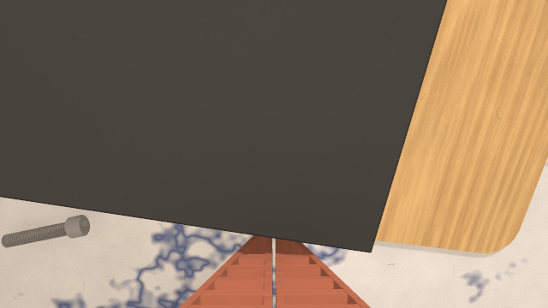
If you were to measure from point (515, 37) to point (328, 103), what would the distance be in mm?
112

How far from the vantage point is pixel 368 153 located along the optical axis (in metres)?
0.08

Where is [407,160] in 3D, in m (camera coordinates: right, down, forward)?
(0.058, 0.003, 0.157)

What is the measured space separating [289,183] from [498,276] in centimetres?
15.3

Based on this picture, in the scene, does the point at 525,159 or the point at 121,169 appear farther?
the point at 525,159

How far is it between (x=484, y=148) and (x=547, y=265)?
0.07 meters

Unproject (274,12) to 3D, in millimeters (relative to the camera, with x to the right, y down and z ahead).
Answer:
(0, -28, 72)

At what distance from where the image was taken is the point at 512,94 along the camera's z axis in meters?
0.15

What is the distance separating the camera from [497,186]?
0.16 meters

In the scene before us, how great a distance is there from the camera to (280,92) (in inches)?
3.03

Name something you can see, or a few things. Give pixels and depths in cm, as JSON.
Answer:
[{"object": "box", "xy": [214, 109], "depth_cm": 7.7}, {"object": "bolt", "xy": [48, 232], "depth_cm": 15.5}]

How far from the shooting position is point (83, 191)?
0.08 metres

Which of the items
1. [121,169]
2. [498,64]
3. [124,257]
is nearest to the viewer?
[121,169]

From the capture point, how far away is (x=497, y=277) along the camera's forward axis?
0.18 metres

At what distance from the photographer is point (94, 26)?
0.07 m

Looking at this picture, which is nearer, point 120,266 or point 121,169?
point 121,169

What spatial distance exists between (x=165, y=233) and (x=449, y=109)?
13.5 cm

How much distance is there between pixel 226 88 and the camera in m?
0.08
